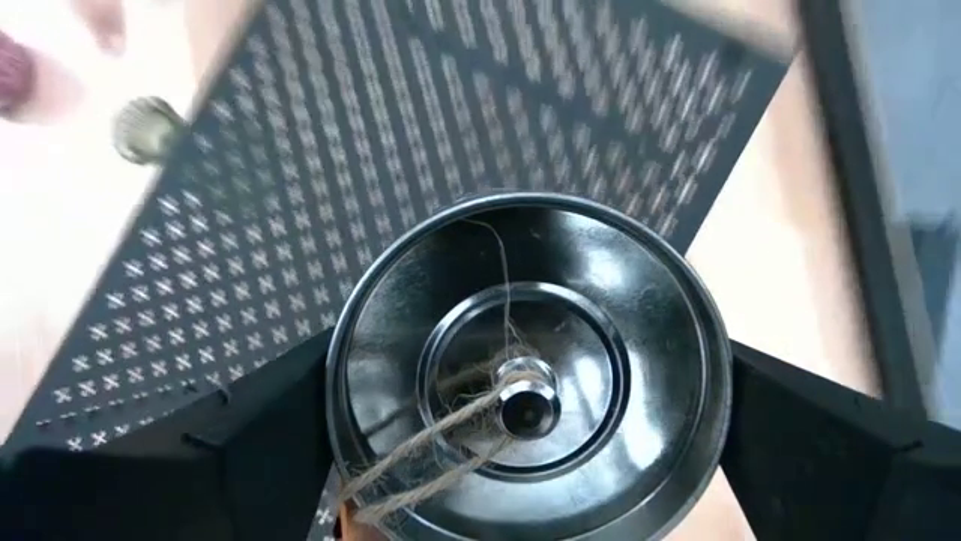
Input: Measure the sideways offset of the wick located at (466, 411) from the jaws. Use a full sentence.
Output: The side-to-side move that centers the gripper on the wick located at (466, 411) is 1.3 cm to the left.
